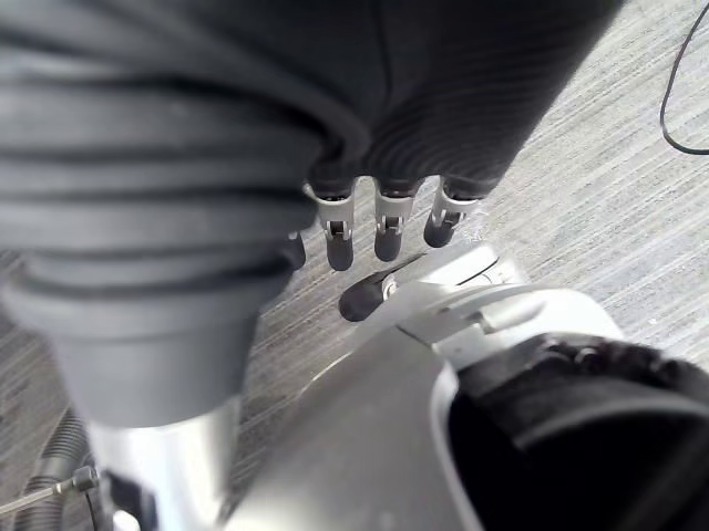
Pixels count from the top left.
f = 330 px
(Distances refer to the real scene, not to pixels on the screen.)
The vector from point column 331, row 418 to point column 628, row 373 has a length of 7 cm.
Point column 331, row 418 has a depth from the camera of 8 cm.
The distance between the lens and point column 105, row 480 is 7 cm.
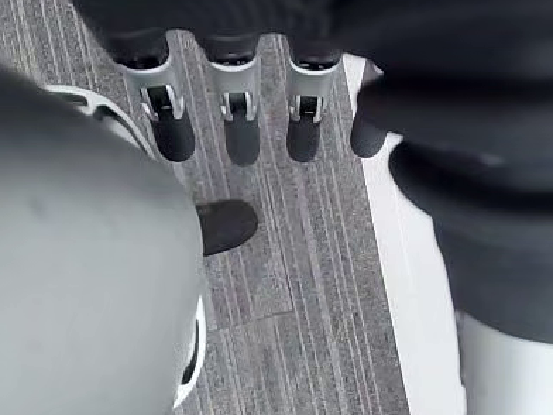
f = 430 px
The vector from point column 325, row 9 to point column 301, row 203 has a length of 54 cm.
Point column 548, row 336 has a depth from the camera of 7 cm.
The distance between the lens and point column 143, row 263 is 8 cm.
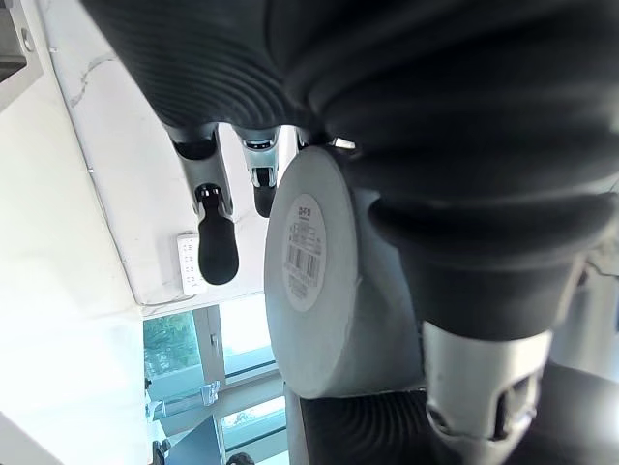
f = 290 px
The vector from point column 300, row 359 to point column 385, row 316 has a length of 4 cm.
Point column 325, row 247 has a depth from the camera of 9 cm.
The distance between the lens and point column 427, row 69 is 5 cm.
